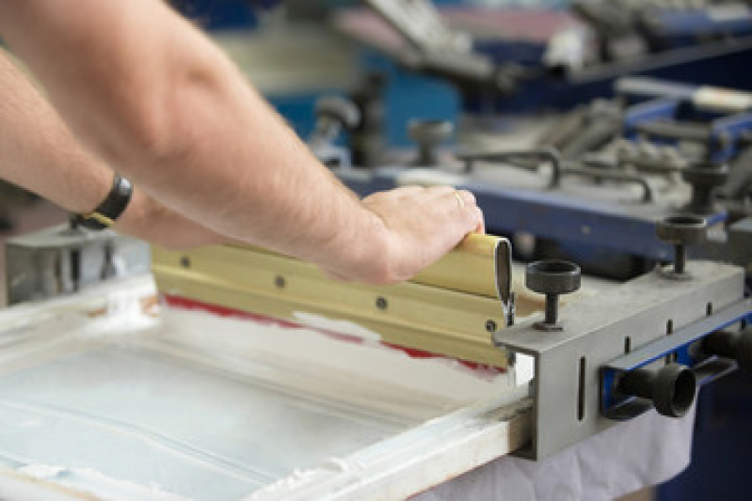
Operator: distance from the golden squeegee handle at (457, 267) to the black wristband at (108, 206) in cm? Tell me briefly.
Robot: My estimate is 31 centimeters.
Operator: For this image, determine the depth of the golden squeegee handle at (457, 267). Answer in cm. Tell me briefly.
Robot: I'd estimate 152 centimeters.
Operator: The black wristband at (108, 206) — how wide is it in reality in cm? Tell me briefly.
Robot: It measures about 2 centimeters.
